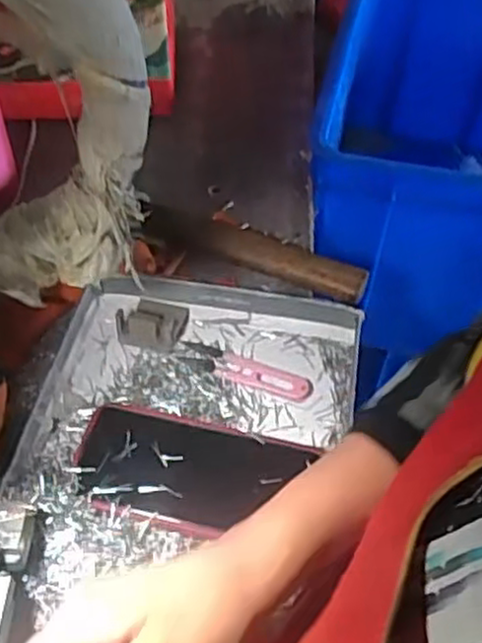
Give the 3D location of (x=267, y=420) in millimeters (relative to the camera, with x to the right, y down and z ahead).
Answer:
(19, 70, 506)

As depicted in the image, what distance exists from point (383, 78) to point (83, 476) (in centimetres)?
73.1

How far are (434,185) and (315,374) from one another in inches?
8.01

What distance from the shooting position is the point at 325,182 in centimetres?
64.7

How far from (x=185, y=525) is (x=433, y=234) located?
36.4 centimetres

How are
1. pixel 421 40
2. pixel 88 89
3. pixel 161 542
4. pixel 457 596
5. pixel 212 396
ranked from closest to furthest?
pixel 457 596 < pixel 88 89 < pixel 161 542 < pixel 212 396 < pixel 421 40

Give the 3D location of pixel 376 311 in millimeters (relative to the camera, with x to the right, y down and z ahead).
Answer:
(136, -10, 733)

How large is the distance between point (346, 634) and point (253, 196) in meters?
0.455

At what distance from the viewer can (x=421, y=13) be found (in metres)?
0.918

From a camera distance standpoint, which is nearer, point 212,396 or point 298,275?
point 212,396

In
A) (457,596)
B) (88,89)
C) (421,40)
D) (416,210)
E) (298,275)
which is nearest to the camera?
(457,596)

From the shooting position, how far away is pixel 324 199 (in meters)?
0.653

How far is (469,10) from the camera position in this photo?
969 mm

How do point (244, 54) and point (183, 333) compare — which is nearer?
point (183, 333)

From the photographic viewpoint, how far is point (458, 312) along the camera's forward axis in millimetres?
718

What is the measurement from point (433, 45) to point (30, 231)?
29.27 inches

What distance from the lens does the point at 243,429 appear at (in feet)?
1.649

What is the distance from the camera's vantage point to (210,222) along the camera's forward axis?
62.5cm

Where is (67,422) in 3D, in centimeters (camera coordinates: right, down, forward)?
(-12.0, 7.0, 49.8)

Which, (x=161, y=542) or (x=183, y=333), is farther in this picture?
(x=183, y=333)

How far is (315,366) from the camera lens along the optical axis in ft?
1.768

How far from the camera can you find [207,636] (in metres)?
0.276

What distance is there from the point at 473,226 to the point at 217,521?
0.361 meters
